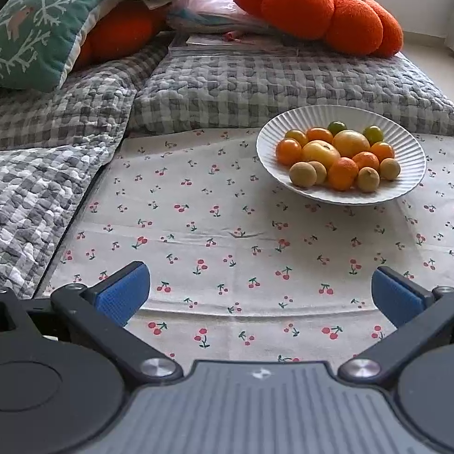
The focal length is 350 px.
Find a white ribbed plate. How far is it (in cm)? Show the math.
Position in the image: (408, 150)
Edges: (256, 142), (426, 169)
Size in pixels = sqrt((426 - 256)^2 + (169 - 142)^2) = 172 px
Real size: about 20.9 cm
Distance from the camera = focal length * real size / size in pixels = 350 * 20.9 / 172 = 42.5 cm
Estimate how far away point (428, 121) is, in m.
0.512
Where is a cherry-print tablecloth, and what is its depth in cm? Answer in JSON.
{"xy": [224, 232], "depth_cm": 36.6}
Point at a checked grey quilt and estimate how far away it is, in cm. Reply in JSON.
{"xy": [15, 157], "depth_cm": 37.5}
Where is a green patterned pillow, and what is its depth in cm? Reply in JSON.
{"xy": [29, 31], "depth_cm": 44.5}
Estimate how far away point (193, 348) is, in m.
0.263
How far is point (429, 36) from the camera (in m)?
2.166
